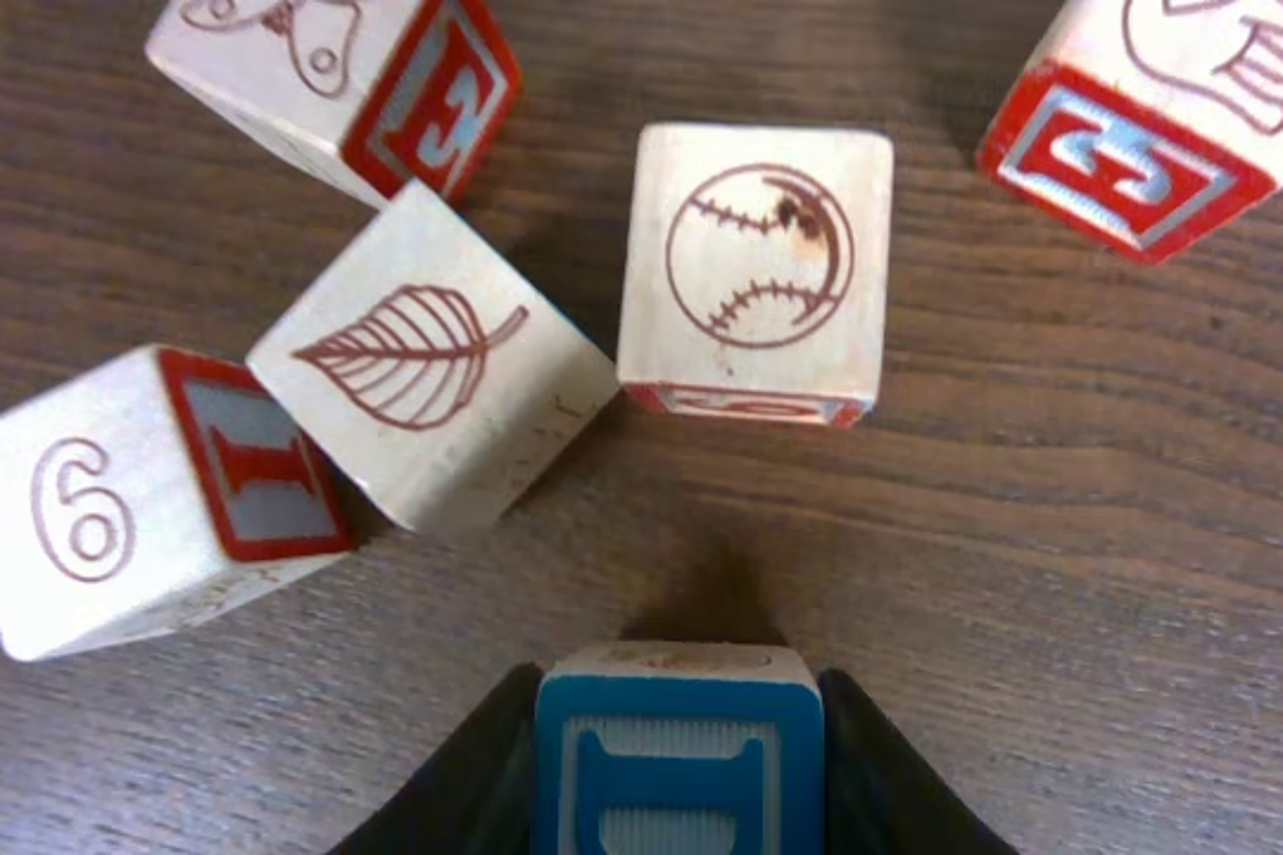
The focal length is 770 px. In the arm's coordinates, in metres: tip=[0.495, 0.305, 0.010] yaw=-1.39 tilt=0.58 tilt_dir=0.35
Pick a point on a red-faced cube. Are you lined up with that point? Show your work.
Red-faced cube: at (1174, 96)
Spot straight below the gripper: (673, 707)
Gap right in the image ≈ 0.056 m
Gap up in the image ≈ 0.068 m
Image right, in the arm's axes = (cos(yaw), sin(yaw)) = (cos(-1.39), sin(-1.39)) = (0.180, -0.984)
Image up, in the arm's axes = (-sin(yaw), cos(yaw)) = (0.984, 0.180)
Move = gap right × image right + gap up × image up = 0.056 × (0.180, -0.984) + 0.068 × (0.984, 0.180) = (0.077, -0.043) m
Target = tip + move = (0.495, 0.305) + (0.077, -0.043) = (0.572, 0.262) m
Length of the move = √(0.077² + (-0.043)²) = 0.088 m
Lined up (within 0.02 m)? 0.088 ≥ 0.02, so no
